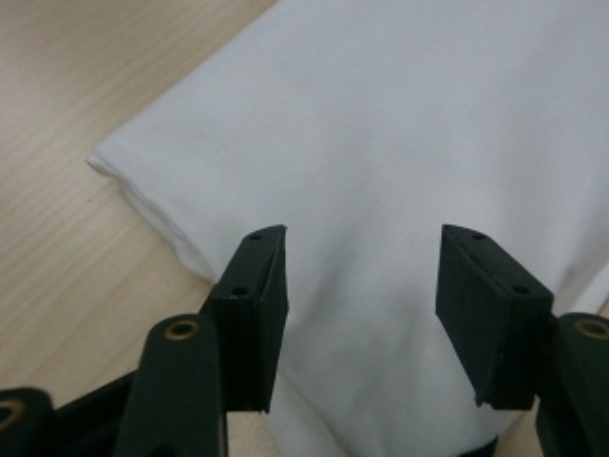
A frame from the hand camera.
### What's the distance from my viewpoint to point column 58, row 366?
roughly 6 in

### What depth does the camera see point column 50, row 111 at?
roughly 9 in

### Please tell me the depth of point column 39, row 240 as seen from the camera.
roughly 7 in

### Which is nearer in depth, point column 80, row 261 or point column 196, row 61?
point column 80, row 261

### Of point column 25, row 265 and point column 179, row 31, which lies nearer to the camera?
point column 25, row 265

